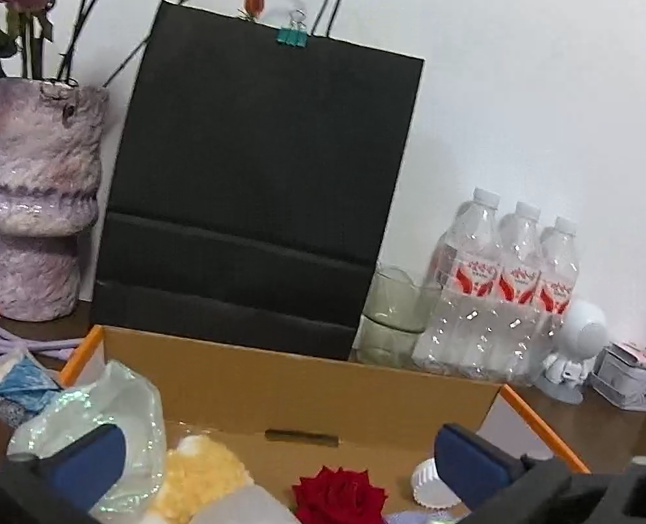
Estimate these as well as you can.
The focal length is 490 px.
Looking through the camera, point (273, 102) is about 419 mm away.
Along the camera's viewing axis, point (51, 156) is 385 mm out.
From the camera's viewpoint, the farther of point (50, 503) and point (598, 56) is point (598, 56).
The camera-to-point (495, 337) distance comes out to 577 mm.
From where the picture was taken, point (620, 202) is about 612 mm away.
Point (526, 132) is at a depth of 568 mm.
